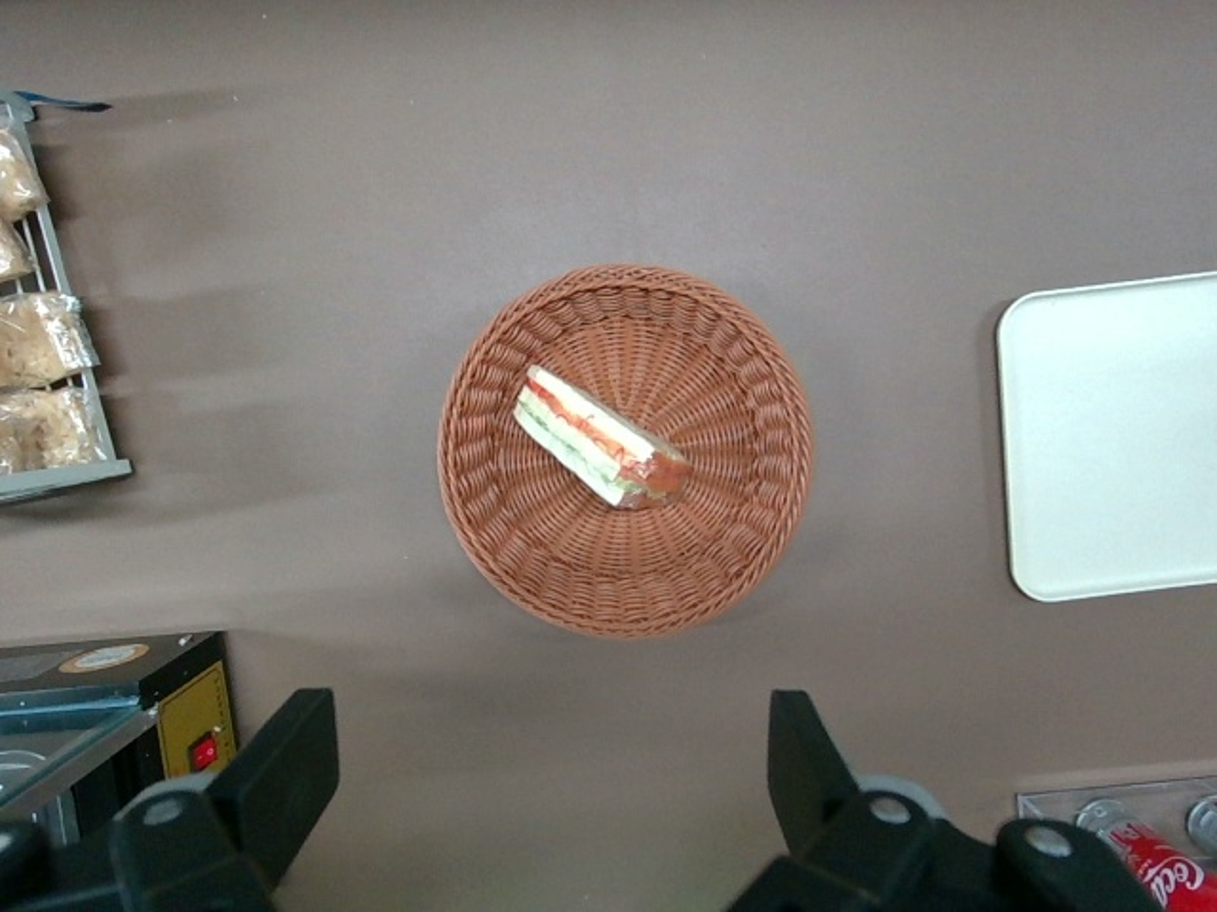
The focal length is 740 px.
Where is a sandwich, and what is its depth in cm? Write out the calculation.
Location: (594, 437)
Edges: (575, 474), (615, 411)
Span in pixels = √((615 - 575)² + (474 - 411)²) = 75 px
True span ≈ 5.3 cm
Depth = focal length × true span / span in pixels = 740 × 5.3 / 75 = 52.3 cm
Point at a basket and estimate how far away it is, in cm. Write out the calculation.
Location: (733, 371)
Edges: (438, 452), (811, 452)
Span in pixels = 811 - 438 = 373 px
True span ≈ 29.1 cm
Depth = focal length × true span / span in pixels = 740 × 29.1 / 373 = 57.7 cm
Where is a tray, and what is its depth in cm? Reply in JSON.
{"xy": [1122, 437], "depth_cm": 62.7}
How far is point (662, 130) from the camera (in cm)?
60.3
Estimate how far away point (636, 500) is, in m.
0.53
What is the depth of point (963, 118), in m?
0.60
